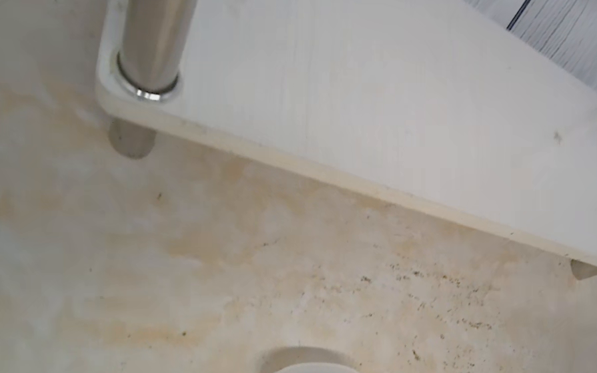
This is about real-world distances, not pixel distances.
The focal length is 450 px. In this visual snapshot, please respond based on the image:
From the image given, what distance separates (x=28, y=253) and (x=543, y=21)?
1.925ft

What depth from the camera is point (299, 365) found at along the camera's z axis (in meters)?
0.27

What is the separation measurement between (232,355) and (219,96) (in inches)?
5.53

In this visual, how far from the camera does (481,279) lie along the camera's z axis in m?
0.39

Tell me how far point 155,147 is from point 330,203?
12.3 cm

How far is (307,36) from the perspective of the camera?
1.009 ft

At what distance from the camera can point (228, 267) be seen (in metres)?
0.29

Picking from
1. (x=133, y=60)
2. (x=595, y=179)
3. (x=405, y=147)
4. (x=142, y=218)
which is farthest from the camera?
(x=595, y=179)

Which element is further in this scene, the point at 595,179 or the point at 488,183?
the point at 595,179

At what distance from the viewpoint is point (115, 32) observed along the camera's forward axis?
0.25 meters

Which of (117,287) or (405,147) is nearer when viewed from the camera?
(117,287)

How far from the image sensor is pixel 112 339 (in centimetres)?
25.1

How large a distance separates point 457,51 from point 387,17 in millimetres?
73

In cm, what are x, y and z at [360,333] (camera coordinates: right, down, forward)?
(4.7, 10.2, 31.5)

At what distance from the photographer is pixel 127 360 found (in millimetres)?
250

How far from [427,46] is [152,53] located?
0.22m

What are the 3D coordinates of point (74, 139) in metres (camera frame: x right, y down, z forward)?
(-0.122, -0.021, 0.286)

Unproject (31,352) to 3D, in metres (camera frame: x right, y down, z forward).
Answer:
(-0.128, 0.078, 0.236)

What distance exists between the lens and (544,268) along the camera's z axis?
43.4 cm

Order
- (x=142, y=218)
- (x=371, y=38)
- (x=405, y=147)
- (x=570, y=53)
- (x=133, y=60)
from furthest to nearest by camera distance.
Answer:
1. (x=570, y=53)
2. (x=371, y=38)
3. (x=405, y=147)
4. (x=142, y=218)
5. (x=133, y=60)

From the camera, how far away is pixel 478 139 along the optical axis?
0.35 metres

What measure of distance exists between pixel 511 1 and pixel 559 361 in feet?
1.30

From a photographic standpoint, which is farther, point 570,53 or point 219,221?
point 570,53
